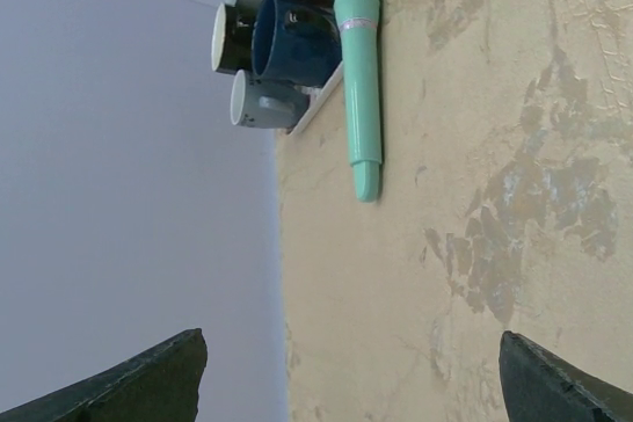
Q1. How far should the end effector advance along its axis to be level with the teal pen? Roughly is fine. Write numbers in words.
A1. four hundred twenty millimetres

